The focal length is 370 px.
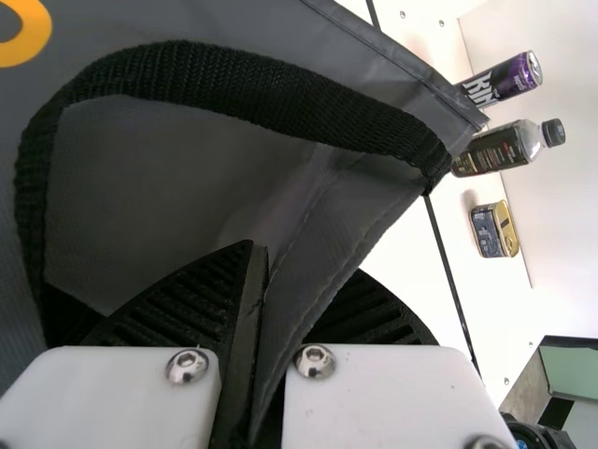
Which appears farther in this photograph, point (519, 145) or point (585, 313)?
point (585, 313)

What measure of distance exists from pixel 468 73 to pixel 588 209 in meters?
0.351

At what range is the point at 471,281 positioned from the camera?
0.623 m

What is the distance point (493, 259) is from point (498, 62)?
39.9cm

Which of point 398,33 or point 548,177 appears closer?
point 398,33

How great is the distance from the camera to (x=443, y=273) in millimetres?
574

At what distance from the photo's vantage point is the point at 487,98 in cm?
58.0

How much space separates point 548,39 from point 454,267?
1.525 ft

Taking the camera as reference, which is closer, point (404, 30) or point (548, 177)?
point (404, 30)

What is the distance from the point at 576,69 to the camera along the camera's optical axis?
2.128 ft

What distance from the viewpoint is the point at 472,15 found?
0.744 m

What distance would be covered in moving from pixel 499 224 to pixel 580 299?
29.1cm

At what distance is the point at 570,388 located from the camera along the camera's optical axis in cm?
212.0

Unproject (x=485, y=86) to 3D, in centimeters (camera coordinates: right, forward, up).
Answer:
(29.8, 57.7, 21.1)

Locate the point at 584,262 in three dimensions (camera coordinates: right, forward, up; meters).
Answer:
(0.569, 0.719, -0.087)

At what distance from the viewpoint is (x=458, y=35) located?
73.9 cm

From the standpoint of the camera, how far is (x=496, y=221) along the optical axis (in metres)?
0.638
